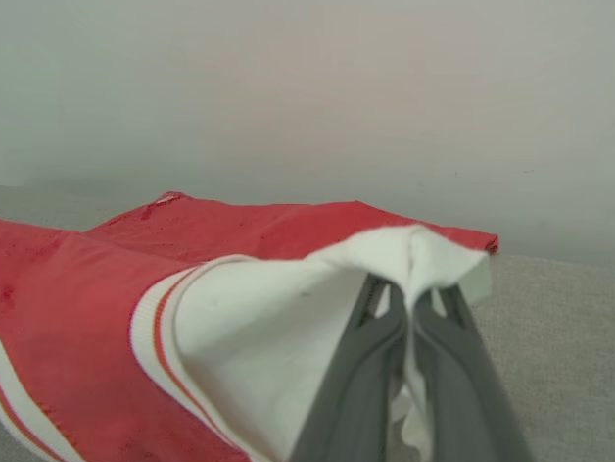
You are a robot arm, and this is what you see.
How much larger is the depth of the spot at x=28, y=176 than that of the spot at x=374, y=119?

approximately 33.1 cm

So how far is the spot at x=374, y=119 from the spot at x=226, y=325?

approximately 36.9 cm

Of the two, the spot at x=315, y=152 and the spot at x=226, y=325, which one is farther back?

the spot at x=315, y=152

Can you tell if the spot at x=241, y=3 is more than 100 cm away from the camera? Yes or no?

no

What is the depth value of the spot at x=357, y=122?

approximately 48.2 cm

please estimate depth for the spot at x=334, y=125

approximately 49.6 cm

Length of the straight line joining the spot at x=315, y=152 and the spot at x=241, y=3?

approximately 16.1 cm

